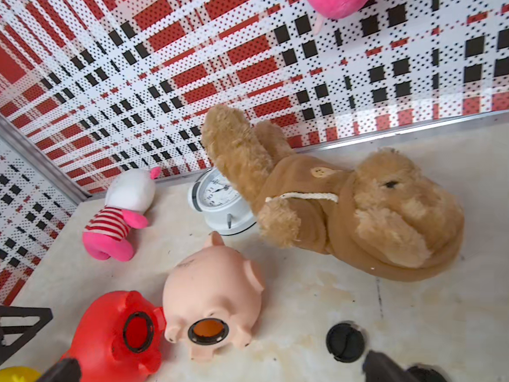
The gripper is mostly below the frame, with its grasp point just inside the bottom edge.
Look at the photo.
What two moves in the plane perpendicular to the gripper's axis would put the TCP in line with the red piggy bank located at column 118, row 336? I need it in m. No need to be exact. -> Move 0.12 metres to the left and 0.18 metres down.
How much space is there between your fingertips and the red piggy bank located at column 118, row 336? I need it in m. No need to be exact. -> I estimate 0.28 metres.
